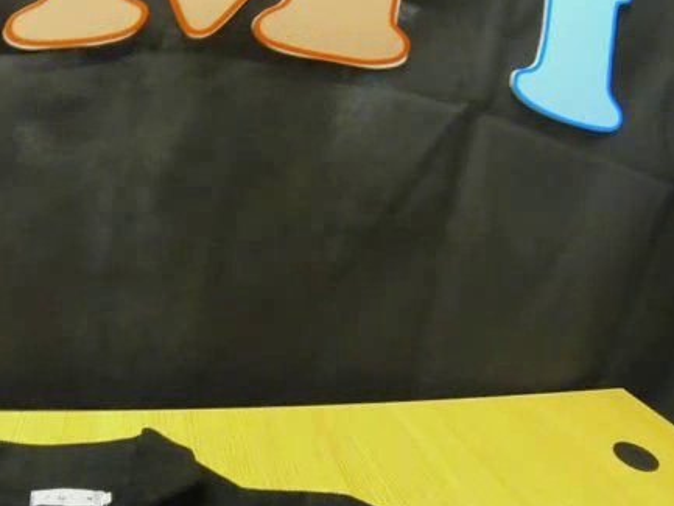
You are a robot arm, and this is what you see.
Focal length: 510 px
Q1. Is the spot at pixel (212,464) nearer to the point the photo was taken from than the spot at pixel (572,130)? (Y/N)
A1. Y

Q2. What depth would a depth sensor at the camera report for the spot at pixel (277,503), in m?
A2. about 0.260 m

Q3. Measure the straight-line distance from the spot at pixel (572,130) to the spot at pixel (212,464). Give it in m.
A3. about 0.495 m

